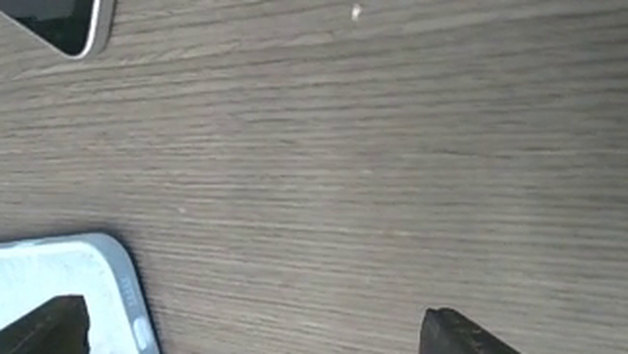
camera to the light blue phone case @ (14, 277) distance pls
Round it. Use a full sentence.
The camera's distance to the light blue phone case comes out to 32 centimeters.
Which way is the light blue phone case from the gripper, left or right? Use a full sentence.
To bring the tool in line with the light blue phone case, nudge it left.
